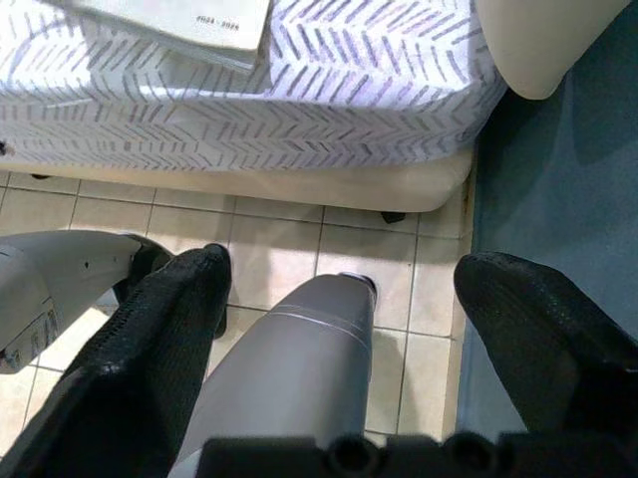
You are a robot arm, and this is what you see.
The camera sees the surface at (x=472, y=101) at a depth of 0.36 m.
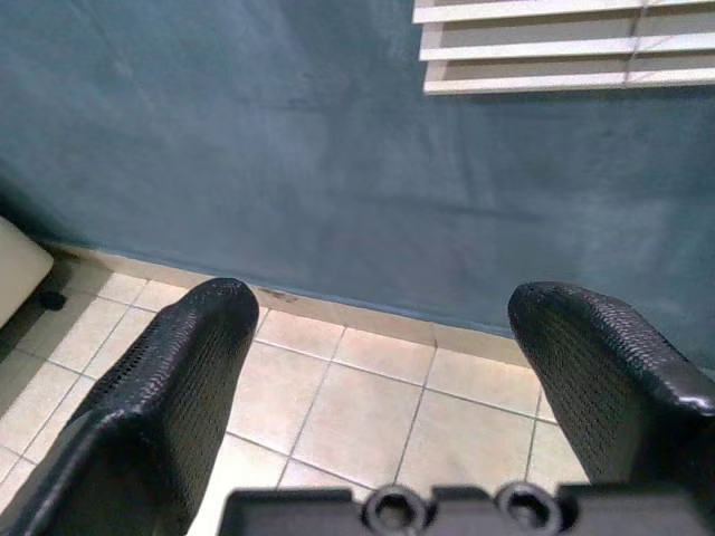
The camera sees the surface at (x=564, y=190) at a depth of 0.45 m.
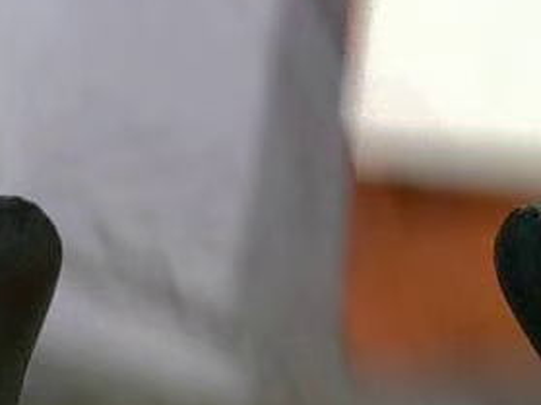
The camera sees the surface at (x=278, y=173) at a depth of 0.27 m.
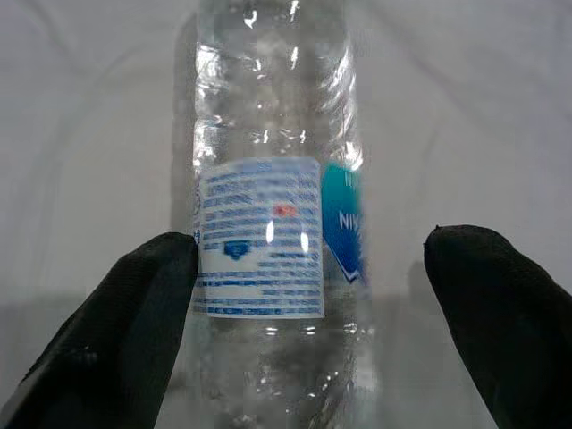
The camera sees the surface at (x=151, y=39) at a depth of 0.13 m.
